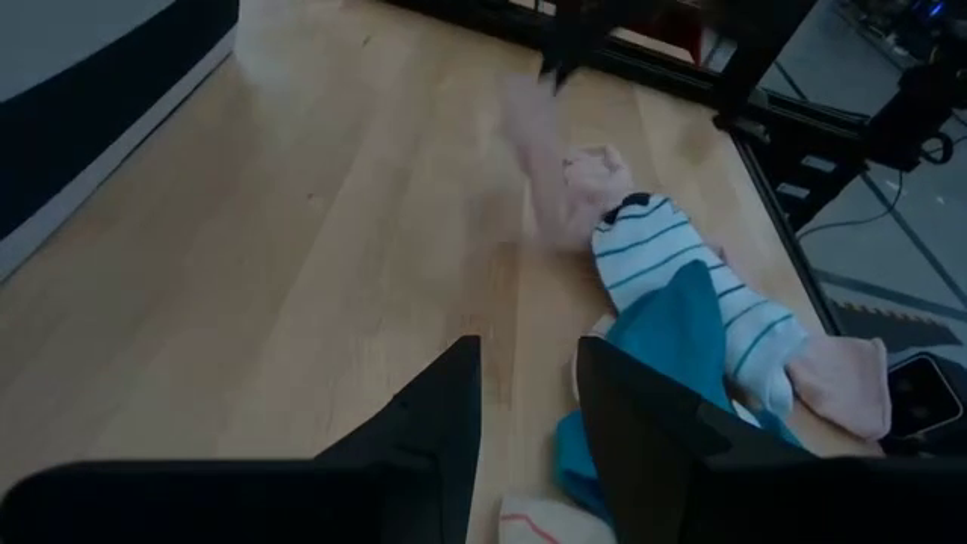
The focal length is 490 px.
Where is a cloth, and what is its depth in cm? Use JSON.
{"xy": [538, 520], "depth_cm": 22.0}
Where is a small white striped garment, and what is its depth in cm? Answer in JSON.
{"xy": [642, 247], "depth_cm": 33.8}
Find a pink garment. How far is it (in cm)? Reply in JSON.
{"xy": [837, 369], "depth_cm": 32.9}
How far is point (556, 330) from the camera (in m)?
0.300
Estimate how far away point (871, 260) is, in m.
2.123
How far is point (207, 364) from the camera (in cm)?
22.7
